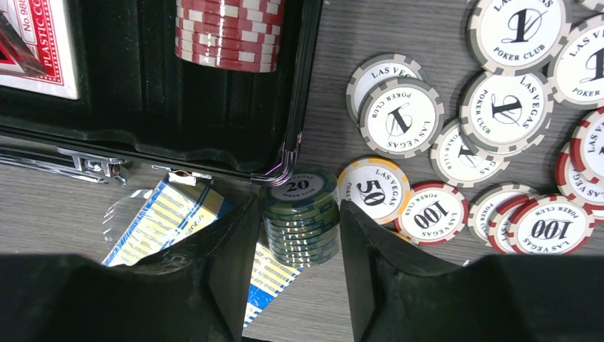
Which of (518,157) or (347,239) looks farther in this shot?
(518,157)

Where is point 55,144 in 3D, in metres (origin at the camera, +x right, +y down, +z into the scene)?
(-0.116, -0.013, 0.142)

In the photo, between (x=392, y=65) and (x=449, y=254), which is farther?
(x=449, y=254)

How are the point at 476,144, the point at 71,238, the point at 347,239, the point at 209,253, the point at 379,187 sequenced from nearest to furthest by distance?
the point at 209,253 < the point at 347,239 < the point at 476,144 < the point at 379,187 < the point at 71,238

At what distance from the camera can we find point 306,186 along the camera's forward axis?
0.142 m

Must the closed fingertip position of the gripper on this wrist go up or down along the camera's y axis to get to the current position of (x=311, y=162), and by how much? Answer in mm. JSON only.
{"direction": "up", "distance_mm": 22}

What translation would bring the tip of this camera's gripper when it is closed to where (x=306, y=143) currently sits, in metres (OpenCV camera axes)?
(0.005, -0.032, 0.016)

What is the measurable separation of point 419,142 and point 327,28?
0.070 m

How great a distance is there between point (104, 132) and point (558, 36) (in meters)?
0.198

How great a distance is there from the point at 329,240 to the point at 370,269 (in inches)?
2.35

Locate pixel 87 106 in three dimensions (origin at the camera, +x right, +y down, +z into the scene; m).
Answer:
(-0.101, -0.031, 0.143)

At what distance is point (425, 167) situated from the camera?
0.535 ft

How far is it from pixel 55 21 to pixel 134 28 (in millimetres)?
30

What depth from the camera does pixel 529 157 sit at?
155mm

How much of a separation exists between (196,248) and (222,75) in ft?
0.286

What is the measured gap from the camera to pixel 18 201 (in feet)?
0.673

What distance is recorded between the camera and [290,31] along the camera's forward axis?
119 mm

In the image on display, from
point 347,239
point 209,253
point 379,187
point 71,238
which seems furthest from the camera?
point 71,238

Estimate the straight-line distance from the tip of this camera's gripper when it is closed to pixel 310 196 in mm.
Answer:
16

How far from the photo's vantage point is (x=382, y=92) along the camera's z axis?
14.5 centimetres

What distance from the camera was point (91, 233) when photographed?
8.23 inches

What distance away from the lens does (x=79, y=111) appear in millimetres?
143

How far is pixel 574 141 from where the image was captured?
0.467 feet

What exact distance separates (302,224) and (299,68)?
6.4cm

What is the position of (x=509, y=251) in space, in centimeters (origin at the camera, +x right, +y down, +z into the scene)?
(11.5, 4.4, 17.0)

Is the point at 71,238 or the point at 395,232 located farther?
the point at 71,238

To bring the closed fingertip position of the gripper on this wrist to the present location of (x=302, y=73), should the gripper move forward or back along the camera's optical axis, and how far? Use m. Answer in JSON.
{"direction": "back", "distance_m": 0.032}
